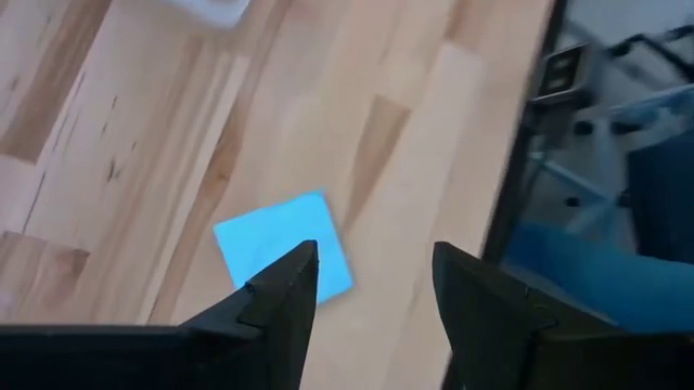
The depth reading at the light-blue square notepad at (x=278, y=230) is 243 millimeters.
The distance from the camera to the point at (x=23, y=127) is 200 millimeters.
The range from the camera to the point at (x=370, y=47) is 269 millimeters.
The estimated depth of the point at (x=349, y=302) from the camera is 261 millimeters.
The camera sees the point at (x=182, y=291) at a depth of 226 millimeters.
